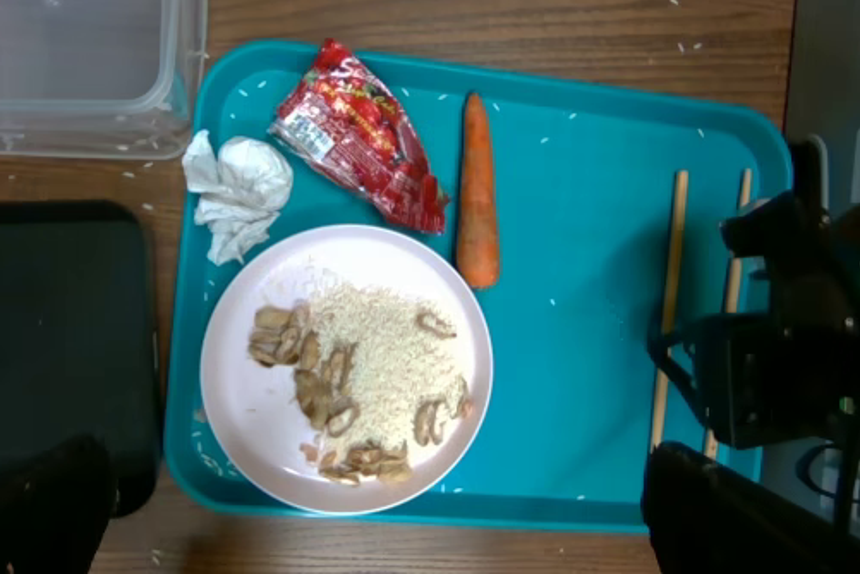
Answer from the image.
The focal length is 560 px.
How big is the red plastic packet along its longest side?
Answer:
10.6 cm
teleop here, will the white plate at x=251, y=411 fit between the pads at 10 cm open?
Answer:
Nope
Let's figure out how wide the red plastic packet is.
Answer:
6.0 cm
